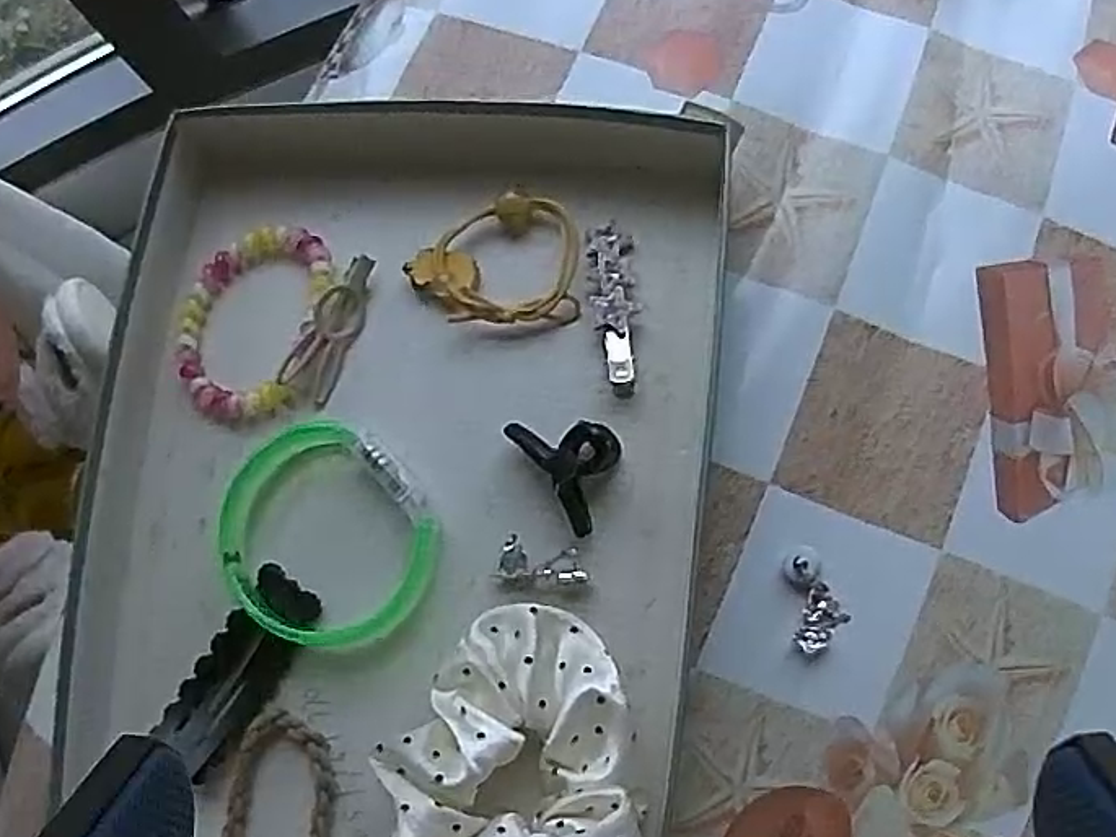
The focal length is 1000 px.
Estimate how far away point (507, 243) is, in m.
0.353
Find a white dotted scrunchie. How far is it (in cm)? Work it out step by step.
Pixel: (523, 676)
Edges: (385, 789), (627, 735)
Apparent size = sqrt((627 - 385)^2 + (789 - 735)^2) = 248 px
Actual size: about 7.6 cm
Depth = focal length * actual size / apparent size = 1000 * 7.6 / 248 = 30.6 cm
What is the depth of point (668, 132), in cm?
32.9
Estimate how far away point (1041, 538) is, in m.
0.324
